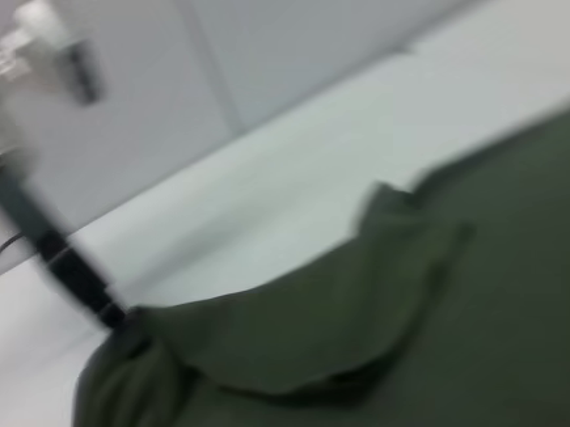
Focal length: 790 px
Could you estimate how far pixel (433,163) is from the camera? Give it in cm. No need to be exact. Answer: 63cm
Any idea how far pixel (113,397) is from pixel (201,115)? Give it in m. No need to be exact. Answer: 0.43m
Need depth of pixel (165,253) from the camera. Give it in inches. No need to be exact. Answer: 27in
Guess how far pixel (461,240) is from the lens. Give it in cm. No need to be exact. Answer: 50cm
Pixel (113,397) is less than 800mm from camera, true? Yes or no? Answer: Yes
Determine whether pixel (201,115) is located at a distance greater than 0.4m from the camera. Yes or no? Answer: Yes
